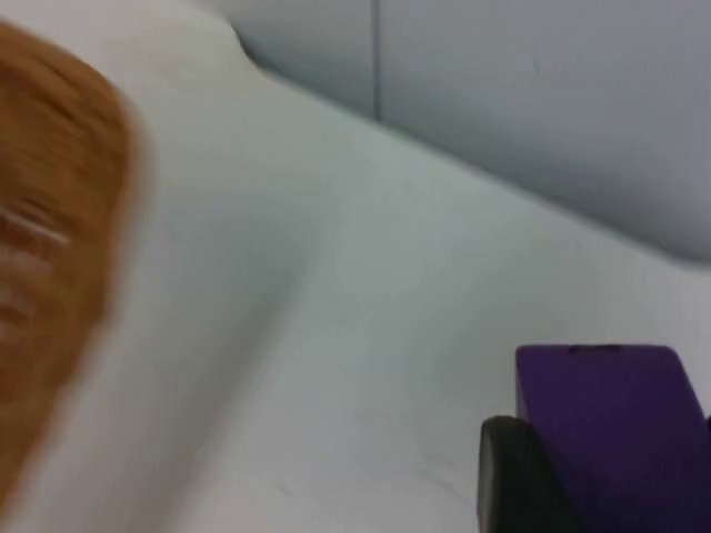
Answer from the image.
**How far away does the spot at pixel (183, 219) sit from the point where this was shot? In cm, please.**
48.8

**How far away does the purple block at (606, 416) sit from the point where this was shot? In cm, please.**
11.0

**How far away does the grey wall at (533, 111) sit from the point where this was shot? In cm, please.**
43.8

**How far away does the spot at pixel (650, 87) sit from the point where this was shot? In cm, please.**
37.7

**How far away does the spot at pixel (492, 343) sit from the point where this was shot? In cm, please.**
44.1

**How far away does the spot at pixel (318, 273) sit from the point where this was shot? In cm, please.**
46.6

